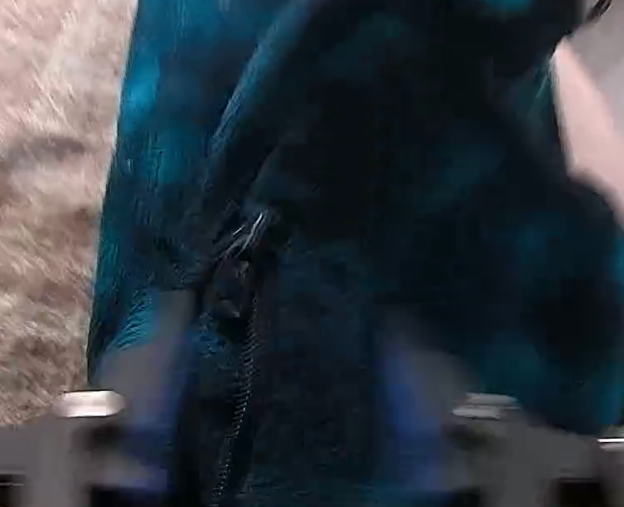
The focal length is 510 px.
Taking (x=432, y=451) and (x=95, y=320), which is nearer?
(x=432, y=451)

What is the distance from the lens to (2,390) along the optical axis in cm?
11.9

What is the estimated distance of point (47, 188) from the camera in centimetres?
13.6

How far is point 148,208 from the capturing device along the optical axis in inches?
5.55

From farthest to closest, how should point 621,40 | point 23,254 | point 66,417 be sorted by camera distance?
point 621,40 > point 23,254 > point 66,417

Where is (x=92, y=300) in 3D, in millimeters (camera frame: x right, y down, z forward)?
(-64, 15, 141)

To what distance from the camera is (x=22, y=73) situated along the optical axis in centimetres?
13.3

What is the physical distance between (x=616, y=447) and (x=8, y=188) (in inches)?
6.18

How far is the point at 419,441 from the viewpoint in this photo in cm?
8.0

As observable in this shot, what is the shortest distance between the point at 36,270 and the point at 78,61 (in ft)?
0.230

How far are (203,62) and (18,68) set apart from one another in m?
0.060

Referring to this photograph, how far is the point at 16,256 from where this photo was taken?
5.01 inches

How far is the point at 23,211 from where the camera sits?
13.0 centimetres

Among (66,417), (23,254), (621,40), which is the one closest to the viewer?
(66,417)

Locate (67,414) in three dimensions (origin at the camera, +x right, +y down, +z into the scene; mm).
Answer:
(-38, 27, 73)

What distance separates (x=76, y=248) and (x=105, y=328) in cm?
2.5

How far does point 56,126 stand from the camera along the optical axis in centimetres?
13.9

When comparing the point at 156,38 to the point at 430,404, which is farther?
the point at 156,38

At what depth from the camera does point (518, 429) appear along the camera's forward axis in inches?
3.01

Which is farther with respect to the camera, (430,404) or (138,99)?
(138,99)

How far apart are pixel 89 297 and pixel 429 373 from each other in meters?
0.099

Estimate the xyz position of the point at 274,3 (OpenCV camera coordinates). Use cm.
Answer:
(-1.3, -9.0, 17.1)
